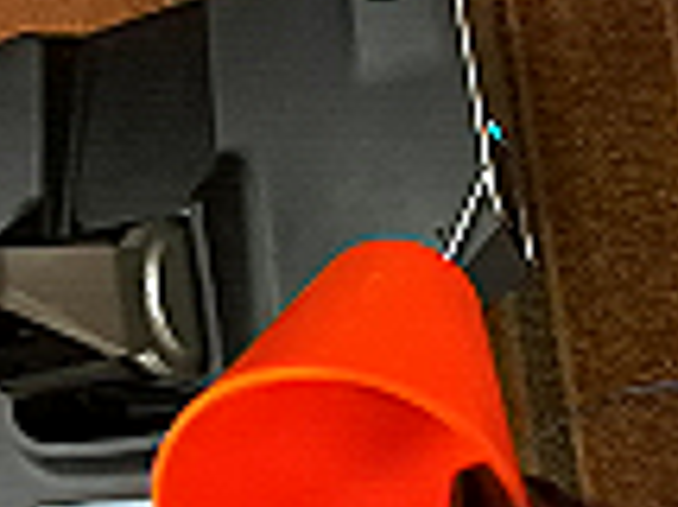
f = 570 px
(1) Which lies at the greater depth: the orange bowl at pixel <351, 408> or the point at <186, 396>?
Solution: The point at <186, 396> is the farther one.
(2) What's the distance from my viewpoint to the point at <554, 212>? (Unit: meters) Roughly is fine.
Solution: It's about 0.67 meters away.
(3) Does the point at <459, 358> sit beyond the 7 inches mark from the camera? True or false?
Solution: false
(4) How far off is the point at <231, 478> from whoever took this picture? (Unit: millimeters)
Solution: The camera is 150 millimeters from the point at <231, 478>.
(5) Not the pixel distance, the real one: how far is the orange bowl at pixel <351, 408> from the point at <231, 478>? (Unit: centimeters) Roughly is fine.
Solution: It comes to 4 centimeters.
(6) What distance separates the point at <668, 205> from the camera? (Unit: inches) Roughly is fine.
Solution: About 25 inches.
